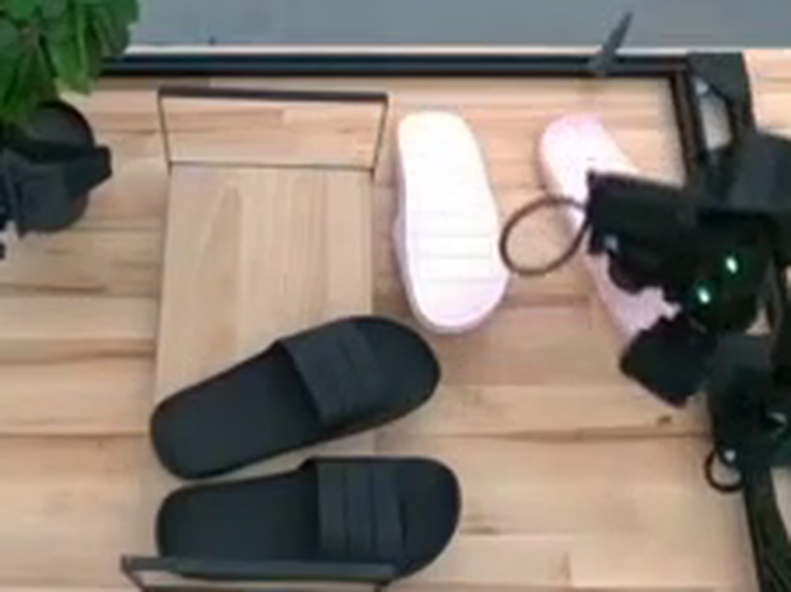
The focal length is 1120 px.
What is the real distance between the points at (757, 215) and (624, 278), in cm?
17.0
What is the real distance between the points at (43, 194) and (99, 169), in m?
0.042
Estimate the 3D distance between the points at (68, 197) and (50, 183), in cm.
1.6
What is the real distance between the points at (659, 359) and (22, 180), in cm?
50.6
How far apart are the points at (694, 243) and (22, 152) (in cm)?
48.0
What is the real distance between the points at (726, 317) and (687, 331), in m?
0.031
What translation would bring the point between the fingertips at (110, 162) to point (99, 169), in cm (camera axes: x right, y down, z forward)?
-0.4, 0.6, -2.4
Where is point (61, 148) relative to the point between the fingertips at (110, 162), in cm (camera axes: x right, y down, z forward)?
-3.7, -1.1, 1.2
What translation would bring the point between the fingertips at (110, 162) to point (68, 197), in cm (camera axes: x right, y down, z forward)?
-2.5, 2.6, -2.8
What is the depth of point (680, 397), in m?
0.864
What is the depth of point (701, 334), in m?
0.897
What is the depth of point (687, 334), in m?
0.885
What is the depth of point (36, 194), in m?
0.768
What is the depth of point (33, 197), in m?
0.768
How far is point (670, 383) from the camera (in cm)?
86.4
